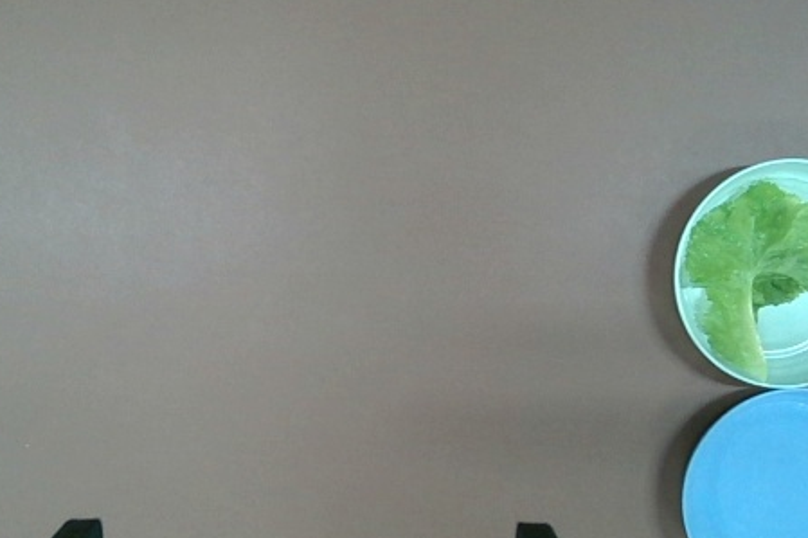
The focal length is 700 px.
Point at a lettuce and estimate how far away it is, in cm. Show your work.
Location: (765, 247)
Opposite edges: (698, 224), (794, 299)
Size in the image = √((794 − 698)² + (299 − 224)²) = 122 px
Real size ≈ 10.9 cm
Depth = focal length × real size ÷ size in the image = 700 × 10.9 ÷ 122 = 62.5 cm
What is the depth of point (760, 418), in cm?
61.9
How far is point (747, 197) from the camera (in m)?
0.60
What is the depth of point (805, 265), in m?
0.60
